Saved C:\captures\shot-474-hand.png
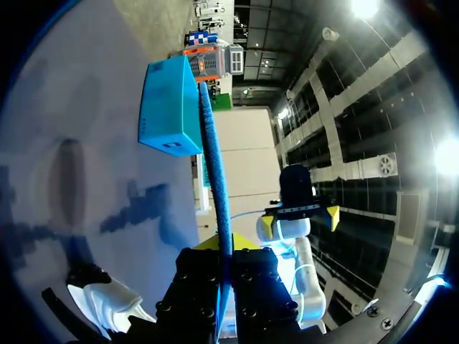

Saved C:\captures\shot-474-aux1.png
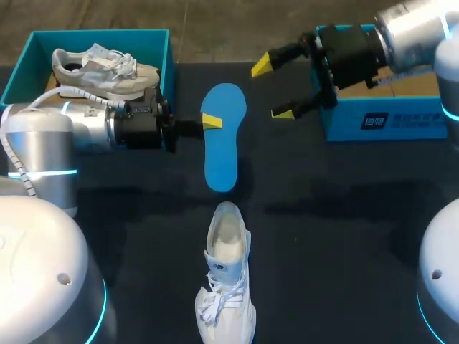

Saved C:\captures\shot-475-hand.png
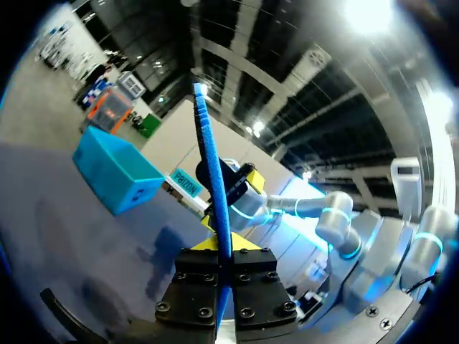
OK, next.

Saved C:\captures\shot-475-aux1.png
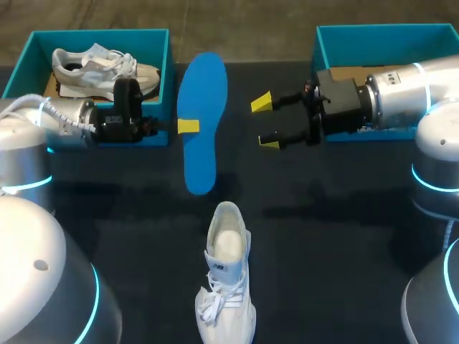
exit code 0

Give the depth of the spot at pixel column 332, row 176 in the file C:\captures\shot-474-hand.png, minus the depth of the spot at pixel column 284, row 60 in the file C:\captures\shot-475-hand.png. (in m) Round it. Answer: 1.1 meters.
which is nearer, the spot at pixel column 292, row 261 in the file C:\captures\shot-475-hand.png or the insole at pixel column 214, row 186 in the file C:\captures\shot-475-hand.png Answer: The insole at pixel column 214, row 186 in the file C:\captures\shot-475-hand.png.
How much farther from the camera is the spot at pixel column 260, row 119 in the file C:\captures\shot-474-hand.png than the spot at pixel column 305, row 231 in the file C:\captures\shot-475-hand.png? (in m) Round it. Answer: 0.9 meters.
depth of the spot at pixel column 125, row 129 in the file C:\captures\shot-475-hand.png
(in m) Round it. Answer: 4.8 meters.
